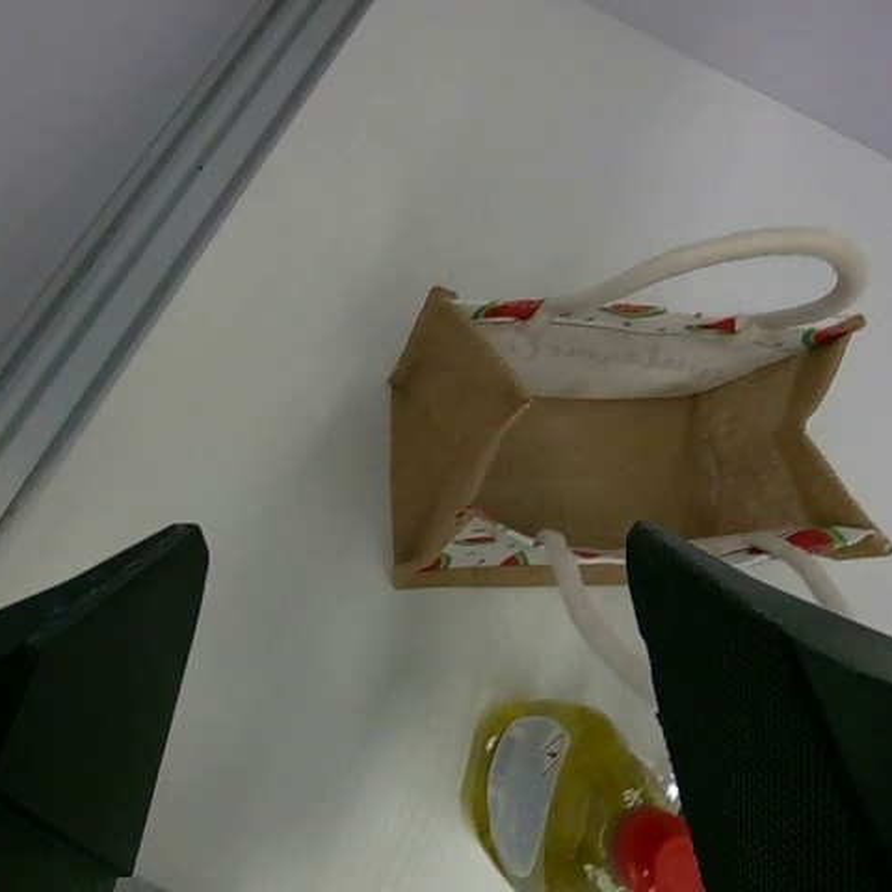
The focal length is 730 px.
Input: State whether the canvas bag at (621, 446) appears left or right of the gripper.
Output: right
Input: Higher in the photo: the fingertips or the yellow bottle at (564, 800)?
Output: the fingertips
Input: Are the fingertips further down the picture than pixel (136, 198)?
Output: yes
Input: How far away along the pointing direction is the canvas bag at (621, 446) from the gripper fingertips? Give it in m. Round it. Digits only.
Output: 0.24
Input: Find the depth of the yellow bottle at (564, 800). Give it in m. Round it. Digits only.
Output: 0.29
